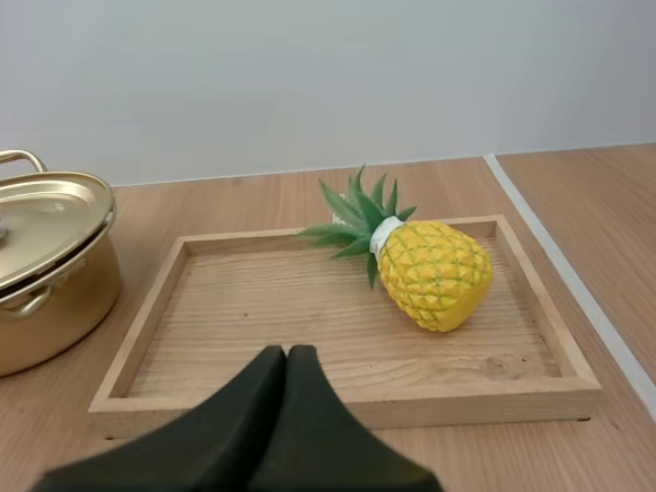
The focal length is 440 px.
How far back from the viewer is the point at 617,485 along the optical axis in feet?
0.637

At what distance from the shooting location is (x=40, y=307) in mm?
259

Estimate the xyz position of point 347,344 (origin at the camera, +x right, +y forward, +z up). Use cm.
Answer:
(1.2, 26.8, -6.0)

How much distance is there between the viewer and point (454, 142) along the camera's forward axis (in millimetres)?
462

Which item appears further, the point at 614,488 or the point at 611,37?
the point at 611,37

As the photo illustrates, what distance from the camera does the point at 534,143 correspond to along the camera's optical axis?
461mm

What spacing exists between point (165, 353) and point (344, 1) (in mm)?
326

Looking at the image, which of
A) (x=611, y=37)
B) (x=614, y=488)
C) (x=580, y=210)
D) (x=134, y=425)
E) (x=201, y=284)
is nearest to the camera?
(x=614, y=488)

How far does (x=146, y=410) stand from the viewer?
0.227 m

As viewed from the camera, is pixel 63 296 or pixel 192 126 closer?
pixel 63 296

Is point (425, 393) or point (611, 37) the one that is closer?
point (425, 393)

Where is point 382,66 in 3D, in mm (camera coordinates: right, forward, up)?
(52, 417, 173)

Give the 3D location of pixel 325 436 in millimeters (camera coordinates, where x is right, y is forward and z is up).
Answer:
(0, 67, -29)

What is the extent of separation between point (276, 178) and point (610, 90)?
353 millimetres

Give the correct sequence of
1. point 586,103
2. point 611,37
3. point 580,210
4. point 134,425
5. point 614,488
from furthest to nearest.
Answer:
point 586,103 > point 611,37 > point 580,210 > point 134,425 > point 614,488

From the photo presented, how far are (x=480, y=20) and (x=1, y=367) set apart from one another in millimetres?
457

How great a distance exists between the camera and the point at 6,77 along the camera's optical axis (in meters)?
0.426

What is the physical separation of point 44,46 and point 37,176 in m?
0.143

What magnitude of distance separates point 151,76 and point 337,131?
0.617ft

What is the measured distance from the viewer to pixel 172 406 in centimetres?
22.7

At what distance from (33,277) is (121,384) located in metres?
0.079

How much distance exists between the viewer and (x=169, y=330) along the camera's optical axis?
29.3 cm

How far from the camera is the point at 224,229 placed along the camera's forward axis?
1.325 feet
